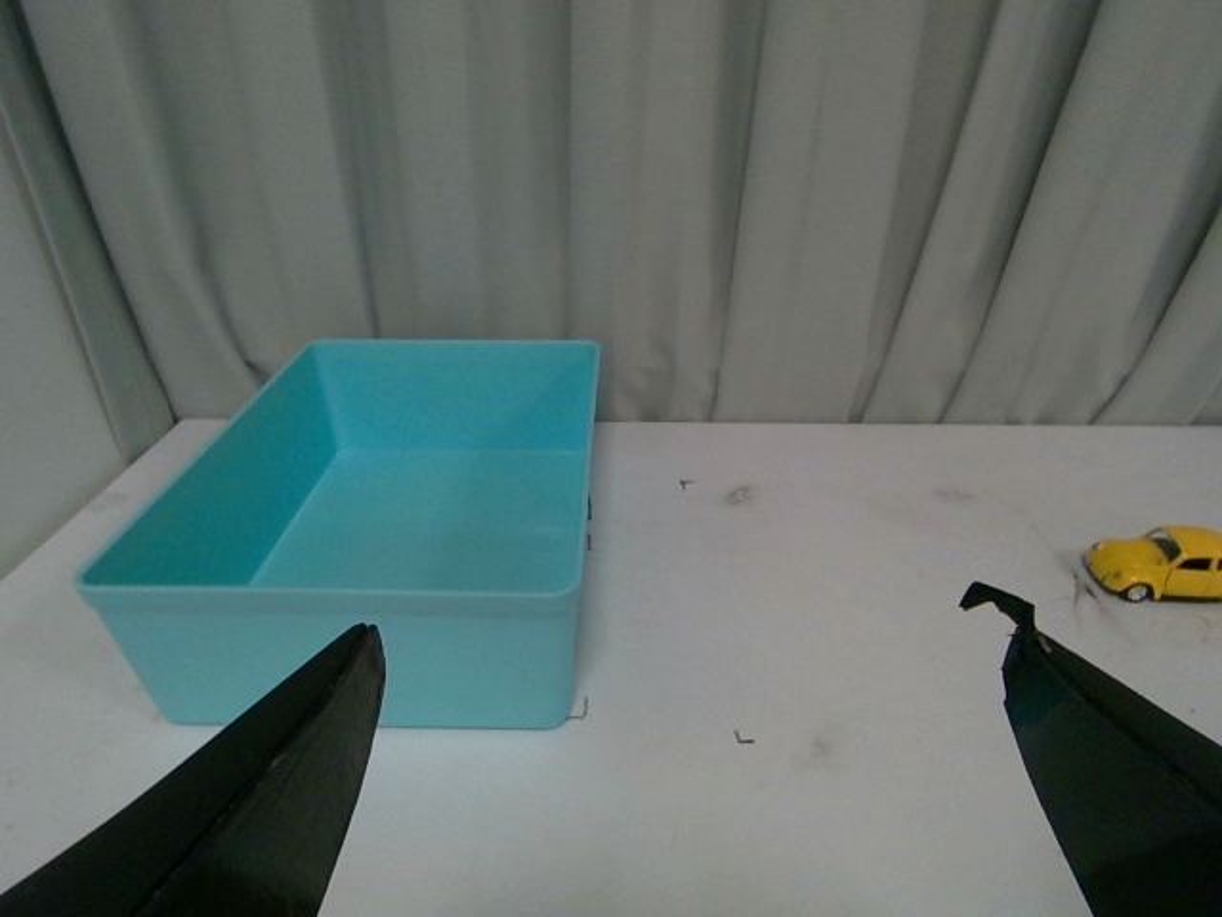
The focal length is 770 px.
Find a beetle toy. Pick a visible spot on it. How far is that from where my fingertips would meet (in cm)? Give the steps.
Where the fingertips would meet: pixel (677, 630), depth ≈ 10.2 cm
Beetle toy: pixel (1165, 562), depth ≈ 47.6 cm
Ahead = object depth − fingertip depth = 47.6 − 10.2 = 37.4 cm
Right of the fingertips ≈ 34.1 cm
Down from the fingertips ≈ 3.7 cm
Total distance = √(ahead² + right² + down²) = √(37.4² + 34.1² + 3.7²) = 50.7 cm
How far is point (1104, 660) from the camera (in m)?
0.459
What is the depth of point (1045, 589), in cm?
51.8
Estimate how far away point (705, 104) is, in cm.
53.9
